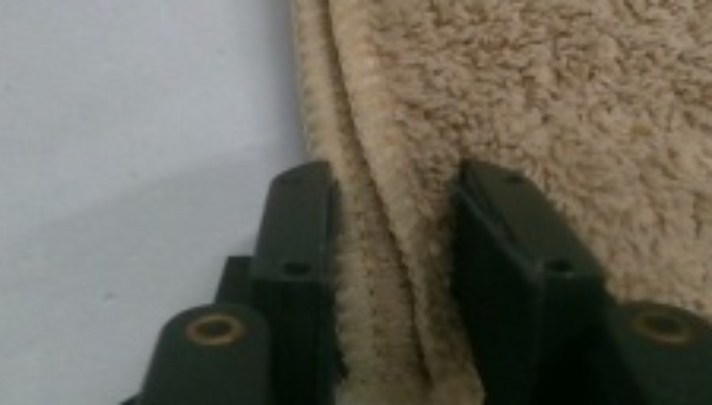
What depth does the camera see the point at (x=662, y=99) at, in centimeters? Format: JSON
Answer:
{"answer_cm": 11.6}
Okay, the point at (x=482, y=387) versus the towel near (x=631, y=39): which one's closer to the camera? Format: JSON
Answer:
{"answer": "point at (x=482, y=387)"}
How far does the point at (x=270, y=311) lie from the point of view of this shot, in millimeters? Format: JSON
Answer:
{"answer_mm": 71}
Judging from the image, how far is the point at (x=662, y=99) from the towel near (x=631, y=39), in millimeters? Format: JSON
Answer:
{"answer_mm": 12}
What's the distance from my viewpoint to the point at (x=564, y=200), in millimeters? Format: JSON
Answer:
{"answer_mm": 105}
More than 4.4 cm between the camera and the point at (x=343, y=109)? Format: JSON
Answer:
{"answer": true}
